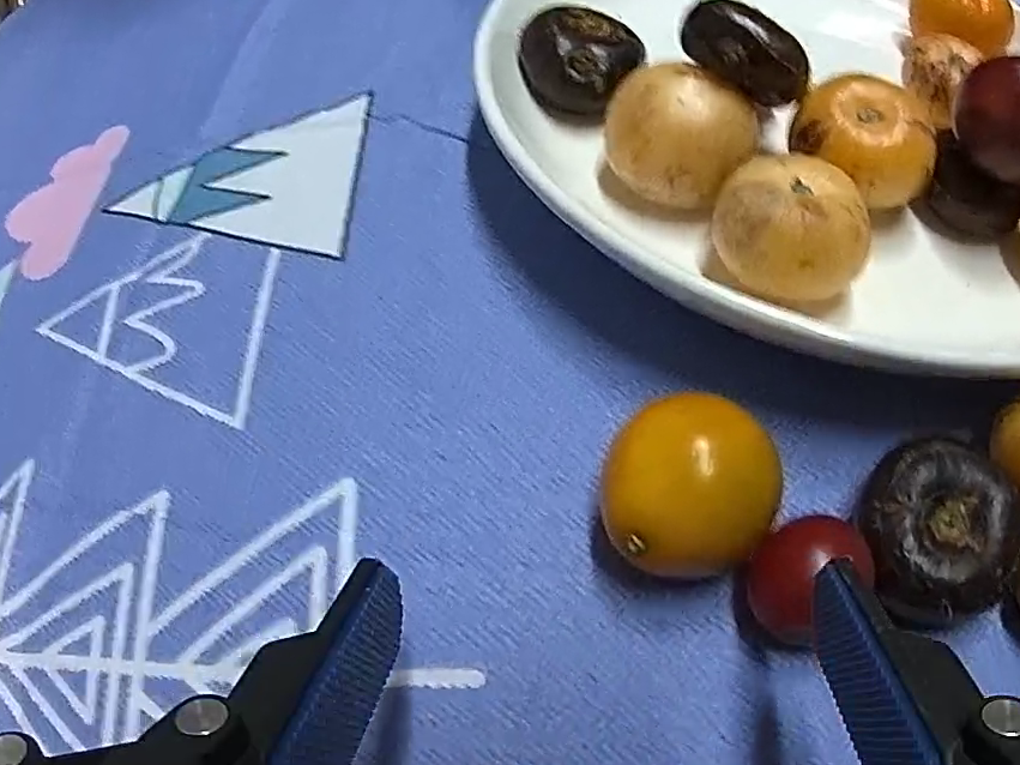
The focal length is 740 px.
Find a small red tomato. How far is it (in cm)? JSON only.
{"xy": [782, 572], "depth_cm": 13.9}
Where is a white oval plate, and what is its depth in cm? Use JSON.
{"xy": [935, 302], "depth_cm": 20.0}
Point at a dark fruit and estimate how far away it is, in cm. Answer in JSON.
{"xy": [941, 518], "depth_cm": 14.8}
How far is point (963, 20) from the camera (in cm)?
25.1
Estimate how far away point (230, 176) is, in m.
0.235
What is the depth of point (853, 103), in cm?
19.7
